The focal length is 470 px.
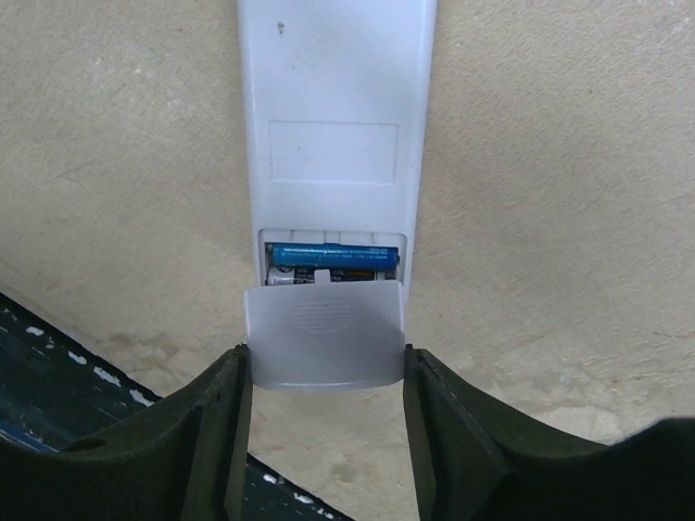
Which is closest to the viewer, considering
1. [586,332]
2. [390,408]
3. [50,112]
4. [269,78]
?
[269,78]

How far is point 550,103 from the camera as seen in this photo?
0.15 m

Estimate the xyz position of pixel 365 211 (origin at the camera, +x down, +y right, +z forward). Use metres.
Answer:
(-0.016, 0.006, 0.149)

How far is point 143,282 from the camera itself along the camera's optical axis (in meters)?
0.18

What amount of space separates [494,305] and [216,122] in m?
0.12

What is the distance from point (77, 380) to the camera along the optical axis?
205 millimetres

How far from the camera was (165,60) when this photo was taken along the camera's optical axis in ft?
0.49

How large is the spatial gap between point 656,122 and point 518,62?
4.9cm

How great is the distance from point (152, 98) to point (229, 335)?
9.5 cm

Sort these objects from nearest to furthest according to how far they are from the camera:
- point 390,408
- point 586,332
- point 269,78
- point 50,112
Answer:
point 269,78 → point 50,112 → point 586,332 → point 390,408

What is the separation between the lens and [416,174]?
0.474 feet

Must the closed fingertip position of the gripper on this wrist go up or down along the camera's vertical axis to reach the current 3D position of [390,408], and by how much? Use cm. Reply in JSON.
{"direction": "down", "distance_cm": 3.7}

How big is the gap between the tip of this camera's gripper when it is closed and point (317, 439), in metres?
0.09

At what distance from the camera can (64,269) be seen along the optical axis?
0.18m

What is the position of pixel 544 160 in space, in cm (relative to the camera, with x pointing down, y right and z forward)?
(-3.3, 6.5, 15.7)

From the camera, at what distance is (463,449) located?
76 millimetres

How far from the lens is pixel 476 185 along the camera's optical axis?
0.16 m

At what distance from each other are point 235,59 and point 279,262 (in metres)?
0.07

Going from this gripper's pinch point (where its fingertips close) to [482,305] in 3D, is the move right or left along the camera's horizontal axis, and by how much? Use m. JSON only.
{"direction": "right", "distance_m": 0.057}

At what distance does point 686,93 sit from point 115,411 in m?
0.25

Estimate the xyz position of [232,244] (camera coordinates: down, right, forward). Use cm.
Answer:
(-0.6, -4.3, 17.5)

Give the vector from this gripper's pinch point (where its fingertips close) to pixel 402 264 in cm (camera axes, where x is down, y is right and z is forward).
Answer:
(-2.7, 2.4, 1.2)

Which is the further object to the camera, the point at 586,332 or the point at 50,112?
the point at 586,332

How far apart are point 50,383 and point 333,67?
185mm

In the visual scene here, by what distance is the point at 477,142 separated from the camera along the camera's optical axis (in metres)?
0.16

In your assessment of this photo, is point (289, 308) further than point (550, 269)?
No

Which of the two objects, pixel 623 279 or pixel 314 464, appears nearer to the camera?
pixel 623 279
